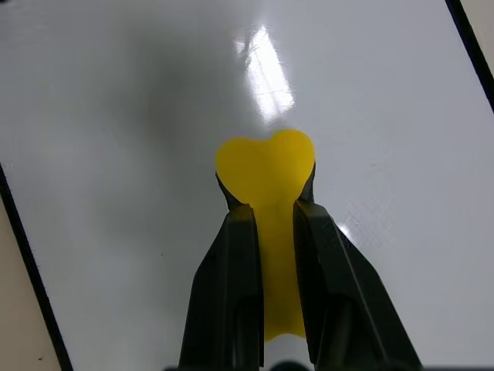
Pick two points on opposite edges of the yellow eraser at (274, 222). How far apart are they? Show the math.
Real size ≈ 6.3 cm
Edges: (261, 140), (293, 334)
Apparent size = √((293 - 261)² + (334 - 140)²) = 197 px
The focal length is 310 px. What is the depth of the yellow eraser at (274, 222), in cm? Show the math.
Depth = focal length × real size / apparent size = 310 × 6.3 / 197 = 9.9 cm
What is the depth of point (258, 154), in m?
0.102
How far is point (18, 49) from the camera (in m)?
0.122
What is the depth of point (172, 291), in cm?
12.4
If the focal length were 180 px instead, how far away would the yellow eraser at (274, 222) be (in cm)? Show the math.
Depth = focal length × real size / apparent size = 180 × 6.3 / 197 = 5.8 cm
